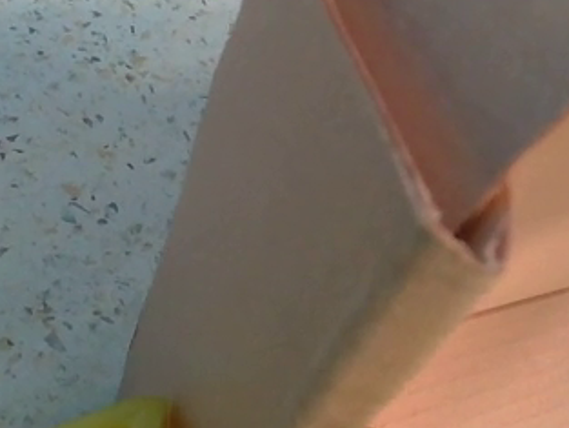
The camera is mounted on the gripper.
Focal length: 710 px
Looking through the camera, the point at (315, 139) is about 6.7 cm away.
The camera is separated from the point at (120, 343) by 13.8 cm.
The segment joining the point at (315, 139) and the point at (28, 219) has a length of 9.3 cm.
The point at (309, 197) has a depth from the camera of 6.6 cm.
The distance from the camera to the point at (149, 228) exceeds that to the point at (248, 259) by 7.7 cm.
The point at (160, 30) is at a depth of 18.6 cm.
